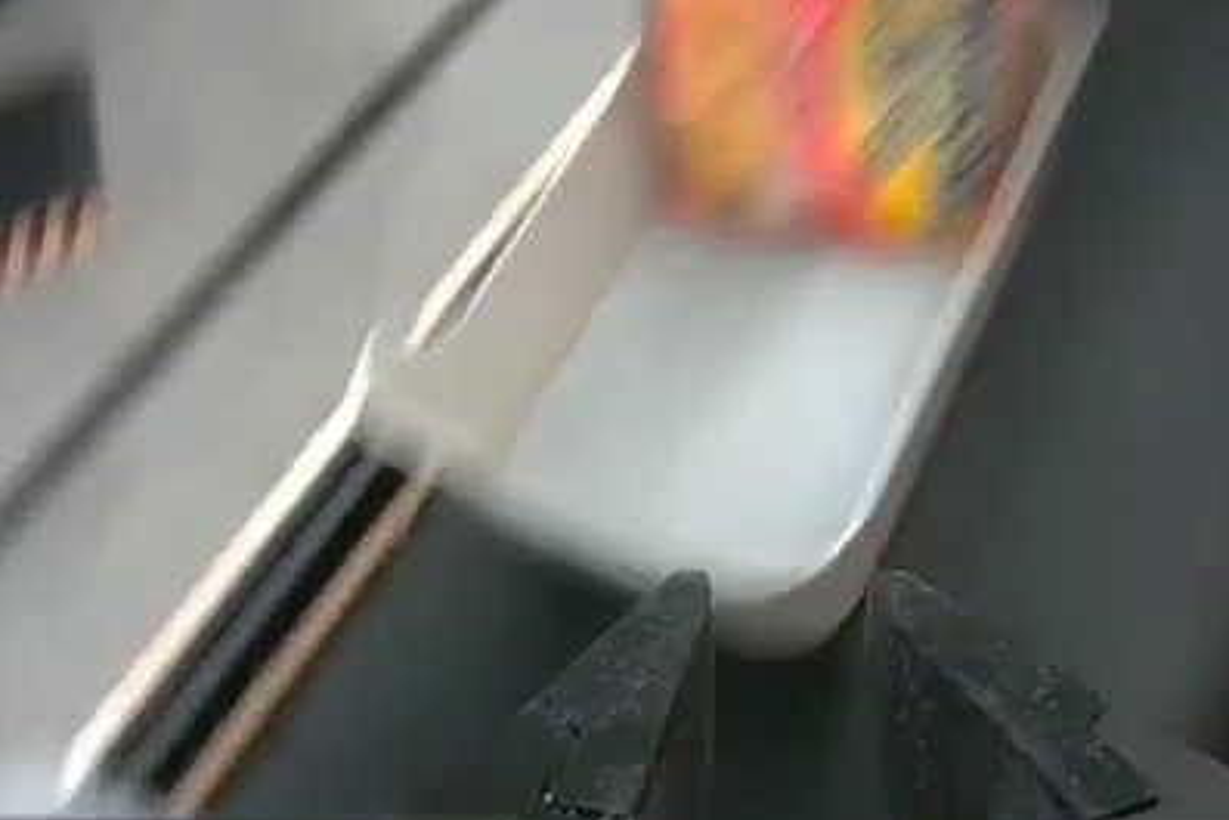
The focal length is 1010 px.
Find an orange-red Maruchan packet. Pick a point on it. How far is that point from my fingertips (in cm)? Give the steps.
Where the fingertips would meet: at (792, 614), depth ≈ 11.0 cm
Orange-red Maruchan packet: at (837, 13), depth ≈ 27.9 cm
Ahead = object depth − fingertip depth = 27.9 − 11.0 = 16.9 cm
Right of the fingertips ≈ 2.9 cm
Down from the fingertips ≈ -13.8 cm
Distance = √(ahead² + right² + down²) = √(16.9² + 2.9² + (-13.8)²) = 22.0 cm
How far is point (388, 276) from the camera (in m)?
1.500
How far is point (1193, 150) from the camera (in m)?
0.337
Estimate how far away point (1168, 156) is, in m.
0.338
